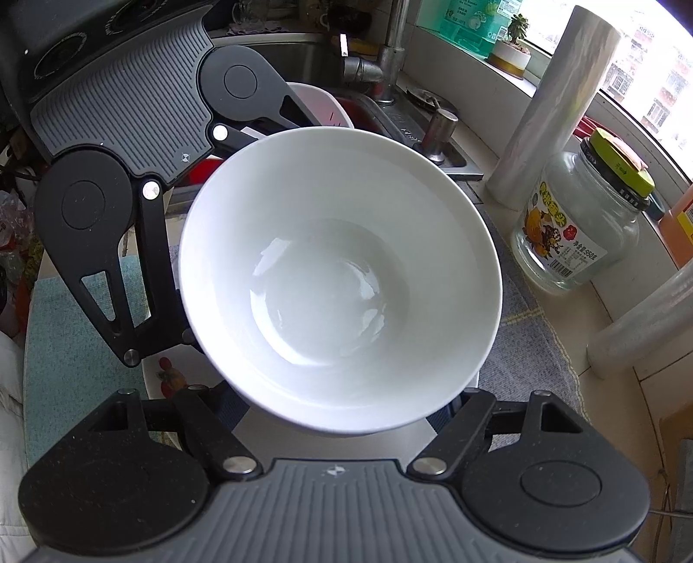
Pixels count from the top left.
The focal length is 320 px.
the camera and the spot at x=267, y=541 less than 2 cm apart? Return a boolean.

False

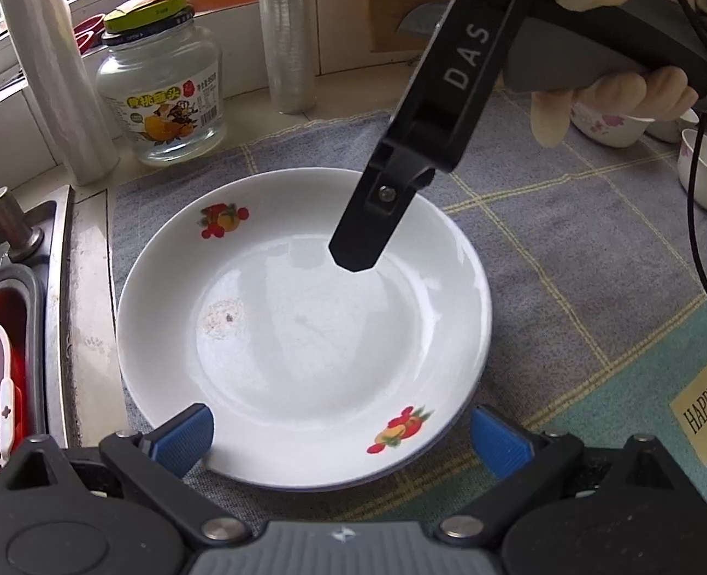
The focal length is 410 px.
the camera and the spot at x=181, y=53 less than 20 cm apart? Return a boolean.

False

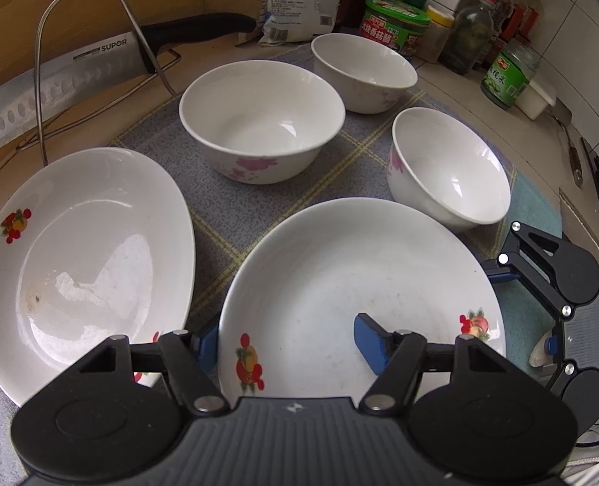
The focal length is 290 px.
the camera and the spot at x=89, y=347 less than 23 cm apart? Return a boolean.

True

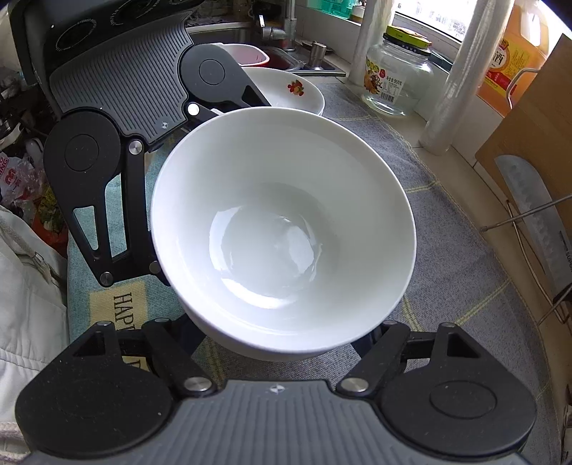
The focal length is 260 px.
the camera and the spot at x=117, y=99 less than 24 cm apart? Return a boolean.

True

